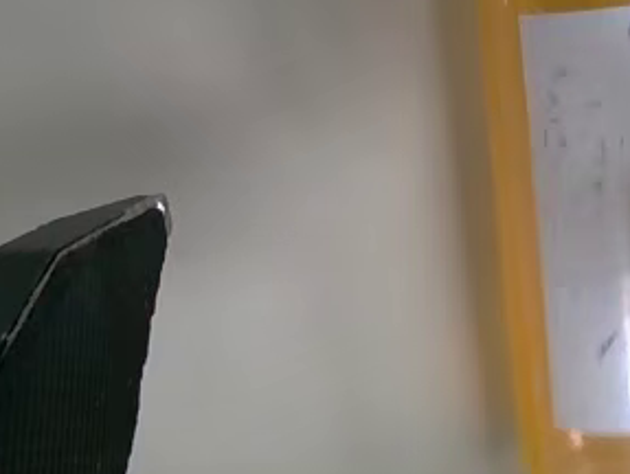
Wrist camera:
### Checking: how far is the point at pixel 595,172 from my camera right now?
10.8 cm

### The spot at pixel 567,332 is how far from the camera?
11.7 cm

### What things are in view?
Black gripper finger, yellow-orange item with a white label, pale grey surface

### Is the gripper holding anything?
No, nothing visible at its tip

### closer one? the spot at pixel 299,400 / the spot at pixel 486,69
the spot at pixel 486,69

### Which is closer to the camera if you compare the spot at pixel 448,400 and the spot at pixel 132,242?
the spot at pixel 132,242

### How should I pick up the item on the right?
Line the jaws up with its sides and close gently so its surface isn't damaged.

